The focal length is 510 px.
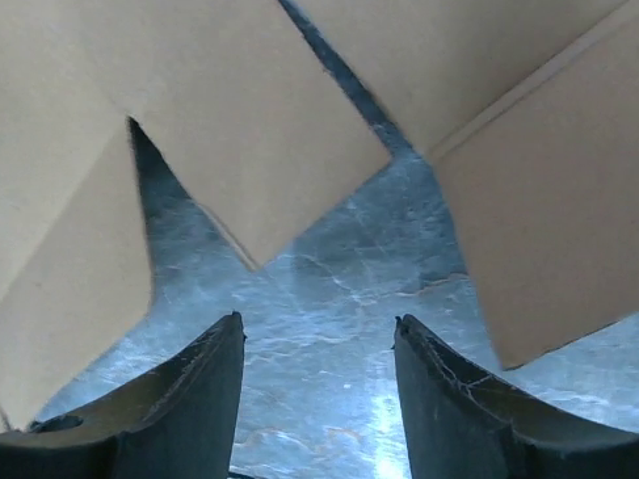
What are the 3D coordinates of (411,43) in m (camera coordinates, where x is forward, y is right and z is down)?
(0.126, 0.022, -0.047)

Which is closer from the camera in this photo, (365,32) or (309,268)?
(365,32)

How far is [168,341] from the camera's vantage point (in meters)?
0.20

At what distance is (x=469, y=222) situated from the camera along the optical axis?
0.410ft

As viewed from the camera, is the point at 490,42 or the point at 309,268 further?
the point at 309,268

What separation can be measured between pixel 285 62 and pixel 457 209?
6.0 cm

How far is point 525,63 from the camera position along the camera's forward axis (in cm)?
11.9

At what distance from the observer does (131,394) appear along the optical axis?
8.8 cm

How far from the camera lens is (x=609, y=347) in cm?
13.8

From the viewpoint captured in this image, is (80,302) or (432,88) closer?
(432,88)

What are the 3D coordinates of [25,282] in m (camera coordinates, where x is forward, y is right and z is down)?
(0.222, -0.128, 0.019)

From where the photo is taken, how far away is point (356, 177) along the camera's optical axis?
0.477 feet

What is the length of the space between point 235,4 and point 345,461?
0.535ft

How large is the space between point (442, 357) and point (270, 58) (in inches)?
3.54

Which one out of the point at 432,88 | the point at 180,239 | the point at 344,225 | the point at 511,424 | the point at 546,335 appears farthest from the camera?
the point at 180,239

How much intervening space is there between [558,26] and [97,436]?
0.12 metres

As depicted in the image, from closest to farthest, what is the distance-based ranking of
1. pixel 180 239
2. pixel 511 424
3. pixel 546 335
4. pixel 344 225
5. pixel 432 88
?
pixel 511 424 < pixel 546 335 < pixel 432 88 < pixel 344 225 < pixel 180 239

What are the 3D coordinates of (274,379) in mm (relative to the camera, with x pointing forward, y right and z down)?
(192, -17, 53)

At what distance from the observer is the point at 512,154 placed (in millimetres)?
122

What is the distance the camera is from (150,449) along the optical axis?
67 mm

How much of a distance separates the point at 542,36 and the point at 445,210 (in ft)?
0.16

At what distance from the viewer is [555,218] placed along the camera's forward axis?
0.364 ft

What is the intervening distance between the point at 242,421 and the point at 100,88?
0.447 ft
